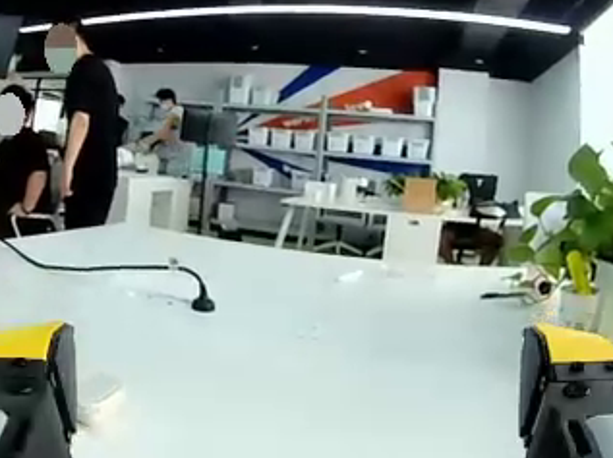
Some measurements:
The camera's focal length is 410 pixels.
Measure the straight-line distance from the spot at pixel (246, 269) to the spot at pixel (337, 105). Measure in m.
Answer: That's roughly 4.77 m.
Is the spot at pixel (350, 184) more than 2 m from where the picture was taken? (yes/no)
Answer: yes
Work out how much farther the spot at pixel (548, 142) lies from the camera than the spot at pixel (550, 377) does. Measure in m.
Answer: Approximately 4.13 m.
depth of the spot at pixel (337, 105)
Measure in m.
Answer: Estimated at 5.31 m.
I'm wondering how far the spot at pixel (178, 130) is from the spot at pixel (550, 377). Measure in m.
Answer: Straight line: 4.58 m.
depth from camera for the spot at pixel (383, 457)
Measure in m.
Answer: I'd say 0.31 m.
